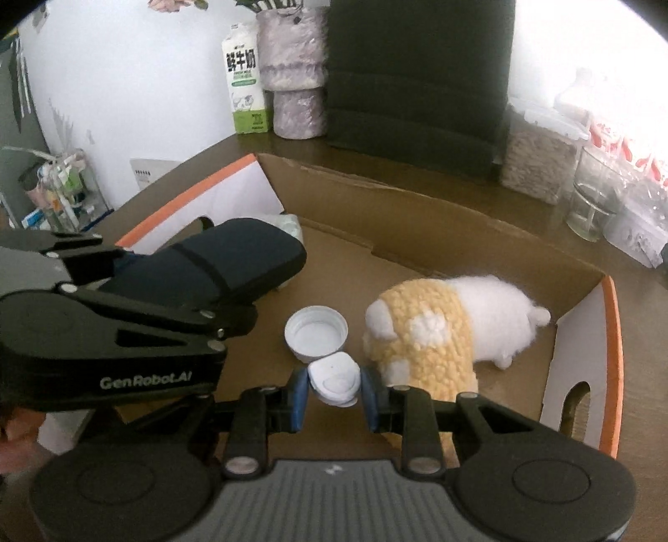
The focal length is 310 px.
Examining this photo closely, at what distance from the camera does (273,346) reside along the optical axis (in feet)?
0.722

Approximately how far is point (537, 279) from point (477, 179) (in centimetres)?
23.7

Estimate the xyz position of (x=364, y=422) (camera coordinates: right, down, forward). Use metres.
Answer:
(0.018, 0.076, 0.183)

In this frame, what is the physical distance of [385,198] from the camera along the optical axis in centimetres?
23.6

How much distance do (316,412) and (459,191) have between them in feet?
1.074

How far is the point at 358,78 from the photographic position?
14.12 inches

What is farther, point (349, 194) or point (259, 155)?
point (259, 155)

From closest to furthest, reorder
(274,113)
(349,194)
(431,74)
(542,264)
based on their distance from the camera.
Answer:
(542,264)
(349,194)
(431,74)
(274,113)

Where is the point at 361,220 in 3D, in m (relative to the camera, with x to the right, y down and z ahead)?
(0.023, -0.070, 0.264)

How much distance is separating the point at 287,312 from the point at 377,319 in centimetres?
9.5

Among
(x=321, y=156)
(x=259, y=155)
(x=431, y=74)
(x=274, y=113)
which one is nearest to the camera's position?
(x=259, y=155)

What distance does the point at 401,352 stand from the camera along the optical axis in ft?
0.520

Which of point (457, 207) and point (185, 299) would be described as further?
point (457, 207)

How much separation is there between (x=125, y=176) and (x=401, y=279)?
1.398 meters

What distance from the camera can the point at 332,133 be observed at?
0.445 m

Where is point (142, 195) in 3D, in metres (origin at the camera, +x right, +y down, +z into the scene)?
(-0.304, -0.167, 0.401)

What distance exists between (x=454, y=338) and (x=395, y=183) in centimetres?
28.6

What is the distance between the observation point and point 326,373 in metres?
0.145

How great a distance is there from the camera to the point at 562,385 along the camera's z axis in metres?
0.164

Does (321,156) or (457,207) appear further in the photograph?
(321,156)

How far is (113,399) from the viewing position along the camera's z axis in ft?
0.236

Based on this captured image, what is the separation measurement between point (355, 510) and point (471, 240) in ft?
0.709

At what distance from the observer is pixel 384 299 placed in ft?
0.562
